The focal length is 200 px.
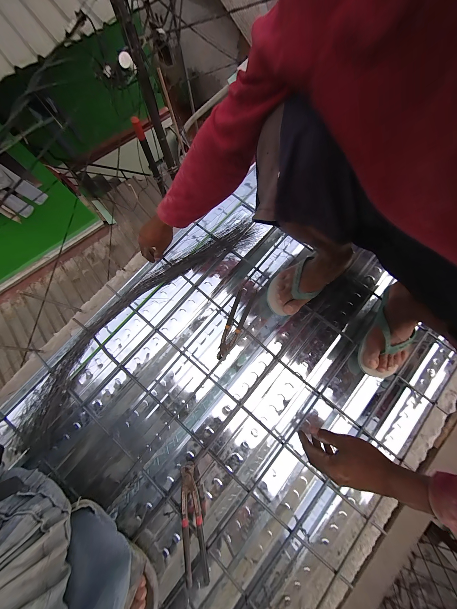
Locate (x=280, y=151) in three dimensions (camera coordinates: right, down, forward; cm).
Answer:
(5.0, -14.6, 19.6)

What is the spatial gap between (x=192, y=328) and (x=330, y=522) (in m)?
0.57

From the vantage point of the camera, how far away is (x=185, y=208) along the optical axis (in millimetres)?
427

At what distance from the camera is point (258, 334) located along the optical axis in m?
0.60

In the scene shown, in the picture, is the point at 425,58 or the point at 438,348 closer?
the point at 425,58

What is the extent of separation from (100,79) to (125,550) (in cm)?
259.9

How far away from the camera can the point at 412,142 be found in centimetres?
15.3

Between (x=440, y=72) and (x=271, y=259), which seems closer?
(x=440, y=72)

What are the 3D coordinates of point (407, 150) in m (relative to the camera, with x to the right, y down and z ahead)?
(0.138, -0.119, 0.158)

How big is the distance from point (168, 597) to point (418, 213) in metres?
0.81

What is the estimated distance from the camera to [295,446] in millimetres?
644

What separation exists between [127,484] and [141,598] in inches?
7.55

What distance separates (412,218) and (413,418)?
1.959 ft

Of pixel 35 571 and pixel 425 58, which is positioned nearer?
pixel 425 58

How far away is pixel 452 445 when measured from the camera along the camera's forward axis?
1.34m

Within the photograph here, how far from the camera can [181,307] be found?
58.4cm

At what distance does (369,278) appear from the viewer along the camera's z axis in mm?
597

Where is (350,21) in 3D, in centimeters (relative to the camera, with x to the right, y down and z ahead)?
(7.4, -17.2, 12.4)

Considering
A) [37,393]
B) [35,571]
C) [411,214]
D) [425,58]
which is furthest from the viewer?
[37,393]

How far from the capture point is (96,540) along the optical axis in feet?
1.28

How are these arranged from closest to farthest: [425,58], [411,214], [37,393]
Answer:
[425,58] < [411,214] < [37,393]

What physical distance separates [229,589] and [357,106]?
92.7 centimetres

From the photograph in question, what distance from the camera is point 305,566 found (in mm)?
454
